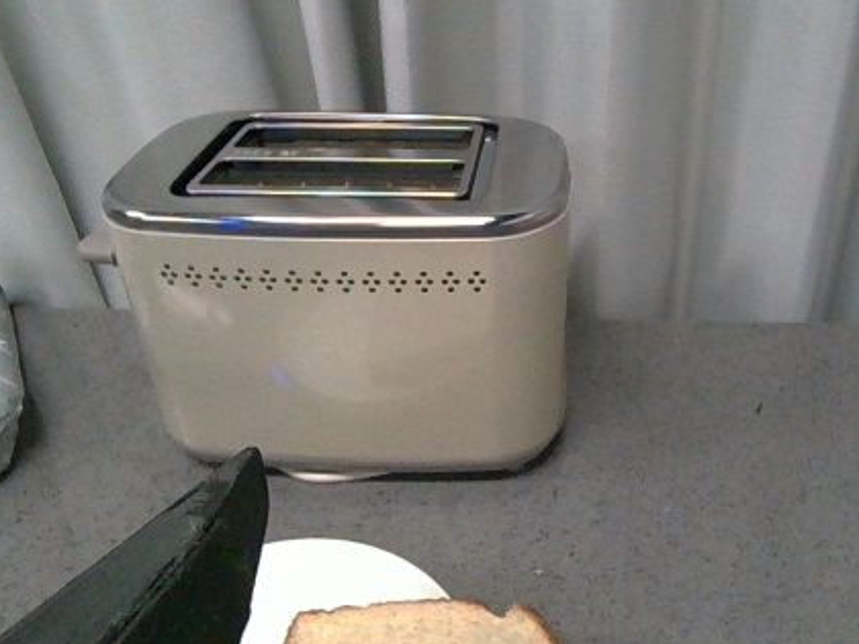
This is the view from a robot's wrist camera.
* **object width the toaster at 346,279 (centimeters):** 23.6
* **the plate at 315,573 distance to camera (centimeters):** 42.8
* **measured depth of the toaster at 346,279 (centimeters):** 41.6
